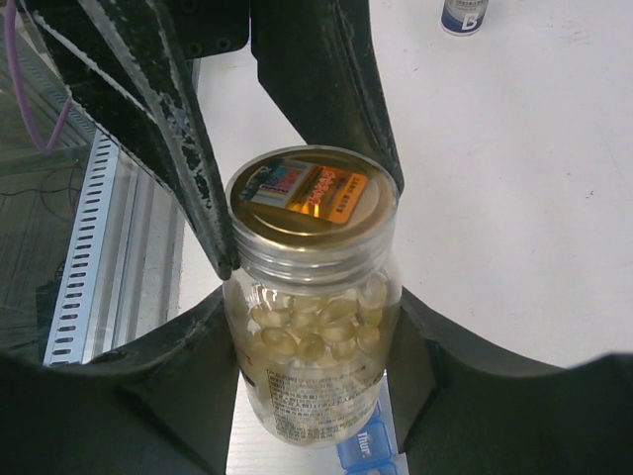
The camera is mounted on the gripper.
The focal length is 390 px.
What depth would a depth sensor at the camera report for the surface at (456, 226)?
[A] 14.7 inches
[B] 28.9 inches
[A]
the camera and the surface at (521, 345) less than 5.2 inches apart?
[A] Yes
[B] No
[B]
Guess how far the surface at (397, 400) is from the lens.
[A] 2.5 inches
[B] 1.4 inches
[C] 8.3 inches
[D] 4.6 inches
[D]
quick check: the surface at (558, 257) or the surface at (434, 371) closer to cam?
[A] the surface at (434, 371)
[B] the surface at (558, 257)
[A]
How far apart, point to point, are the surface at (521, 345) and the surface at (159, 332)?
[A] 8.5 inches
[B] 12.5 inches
[B]
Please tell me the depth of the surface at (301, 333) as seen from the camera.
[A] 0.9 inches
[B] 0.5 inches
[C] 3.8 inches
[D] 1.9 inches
[C]
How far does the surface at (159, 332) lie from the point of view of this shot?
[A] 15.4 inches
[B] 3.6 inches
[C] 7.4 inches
[B]
